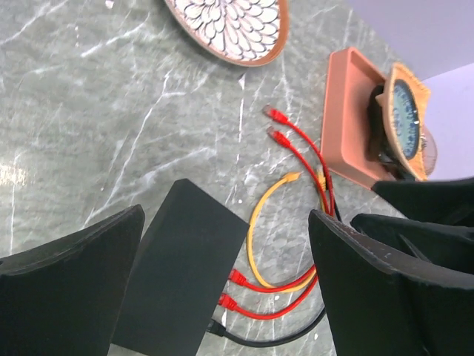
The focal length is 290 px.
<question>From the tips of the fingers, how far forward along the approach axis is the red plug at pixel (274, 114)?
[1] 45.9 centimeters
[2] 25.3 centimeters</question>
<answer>2</answer>
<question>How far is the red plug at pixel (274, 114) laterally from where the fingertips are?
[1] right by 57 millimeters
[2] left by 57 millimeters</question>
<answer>1</answer>
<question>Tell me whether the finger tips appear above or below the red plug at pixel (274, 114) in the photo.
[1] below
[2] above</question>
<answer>1</answer>
